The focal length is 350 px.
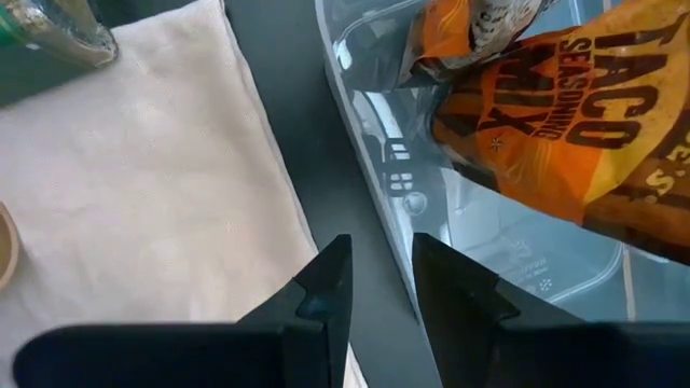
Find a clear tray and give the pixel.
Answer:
(377, 183)

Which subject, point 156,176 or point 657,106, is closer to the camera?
point 657,106

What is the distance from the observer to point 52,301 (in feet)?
0.512

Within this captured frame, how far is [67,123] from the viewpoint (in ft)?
0.466

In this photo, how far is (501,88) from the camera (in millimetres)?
121

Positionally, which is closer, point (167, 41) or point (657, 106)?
point (657, 106)

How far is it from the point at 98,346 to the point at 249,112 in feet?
0.405

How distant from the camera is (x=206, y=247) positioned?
16.0 cm

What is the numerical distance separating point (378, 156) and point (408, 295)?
0.075m

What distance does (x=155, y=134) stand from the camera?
0.482 ft

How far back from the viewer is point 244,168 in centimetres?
15.3

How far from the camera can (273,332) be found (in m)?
0.035

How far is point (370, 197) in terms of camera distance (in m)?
0.170

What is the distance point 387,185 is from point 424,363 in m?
0.104

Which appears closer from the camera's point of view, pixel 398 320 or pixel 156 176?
pixel 156 176

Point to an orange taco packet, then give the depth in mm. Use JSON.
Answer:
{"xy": [561, 108], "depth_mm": 102}

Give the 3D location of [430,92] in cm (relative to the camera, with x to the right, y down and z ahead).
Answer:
(4.0, -4.8, 16.3)

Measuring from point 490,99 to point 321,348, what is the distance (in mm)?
106

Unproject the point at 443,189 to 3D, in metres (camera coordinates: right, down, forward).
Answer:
(0.049, -0.002, 0.173)
